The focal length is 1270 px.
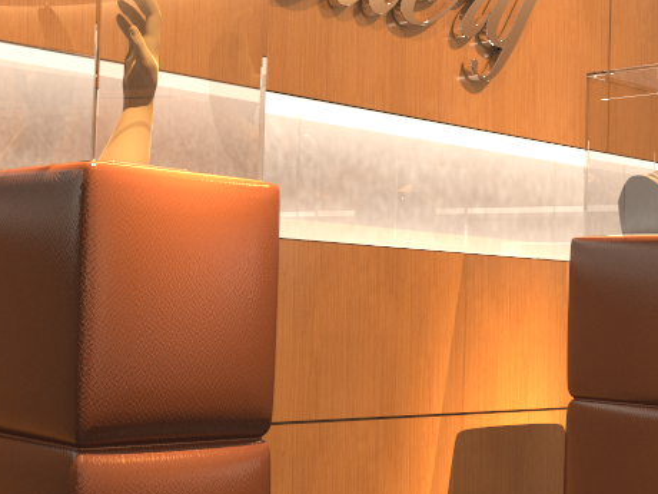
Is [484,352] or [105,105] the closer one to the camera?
[105,105]

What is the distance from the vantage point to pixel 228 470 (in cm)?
232

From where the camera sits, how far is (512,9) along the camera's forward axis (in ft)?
14.1

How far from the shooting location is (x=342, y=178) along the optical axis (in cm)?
372

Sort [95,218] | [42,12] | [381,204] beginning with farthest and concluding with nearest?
[381,204]
[42,12]
[95,218]

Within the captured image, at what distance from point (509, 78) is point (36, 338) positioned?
8.17 feet

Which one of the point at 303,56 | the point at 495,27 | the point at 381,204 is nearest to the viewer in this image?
the point at 303,56

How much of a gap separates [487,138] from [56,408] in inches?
93.6

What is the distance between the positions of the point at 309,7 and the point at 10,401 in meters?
1.76

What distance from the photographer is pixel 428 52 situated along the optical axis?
400cm

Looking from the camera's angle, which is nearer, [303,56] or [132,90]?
[132,90]

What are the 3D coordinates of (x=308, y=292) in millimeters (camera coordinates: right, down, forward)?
(-60, 130, 3612)

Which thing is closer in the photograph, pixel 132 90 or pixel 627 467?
pixel 132 90

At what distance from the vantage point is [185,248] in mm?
2243

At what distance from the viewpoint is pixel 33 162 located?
7.51 ft

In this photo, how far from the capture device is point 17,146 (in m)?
2.33

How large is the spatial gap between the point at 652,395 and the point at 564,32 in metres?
1.44

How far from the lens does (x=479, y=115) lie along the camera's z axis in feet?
13.7

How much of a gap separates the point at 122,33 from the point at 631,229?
6.74 ft

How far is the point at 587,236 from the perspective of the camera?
3.91 meters

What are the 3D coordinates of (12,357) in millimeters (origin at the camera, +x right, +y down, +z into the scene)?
(-567, 197, 2237)

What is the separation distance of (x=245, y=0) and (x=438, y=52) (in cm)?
170

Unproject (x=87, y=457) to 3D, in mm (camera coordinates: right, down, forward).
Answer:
(-408, 356, 2120)
